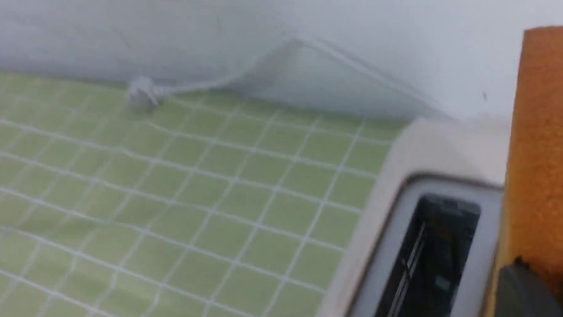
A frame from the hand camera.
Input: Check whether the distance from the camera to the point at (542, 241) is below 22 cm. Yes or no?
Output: Yes.
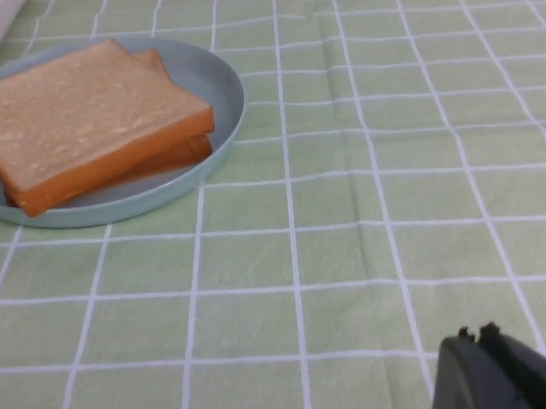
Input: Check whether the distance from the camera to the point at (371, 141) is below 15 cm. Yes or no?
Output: No.
